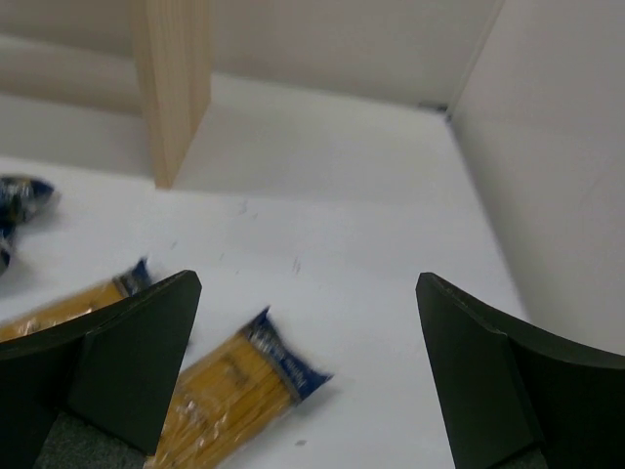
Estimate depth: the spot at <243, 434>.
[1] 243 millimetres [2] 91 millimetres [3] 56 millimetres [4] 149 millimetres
[1] 243 millimetres
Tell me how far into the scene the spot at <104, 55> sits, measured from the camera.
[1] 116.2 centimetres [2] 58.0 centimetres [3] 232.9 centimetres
[2] 58.0 centimetres
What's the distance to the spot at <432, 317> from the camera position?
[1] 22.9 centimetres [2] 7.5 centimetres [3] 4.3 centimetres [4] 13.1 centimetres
[4] 13.1 centimetres
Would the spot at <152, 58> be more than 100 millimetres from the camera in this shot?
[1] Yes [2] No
[1] Yes
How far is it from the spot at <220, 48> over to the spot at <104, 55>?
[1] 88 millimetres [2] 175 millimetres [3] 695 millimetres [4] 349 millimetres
[2] 175 millimetres
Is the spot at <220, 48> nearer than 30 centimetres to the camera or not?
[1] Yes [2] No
[2] No
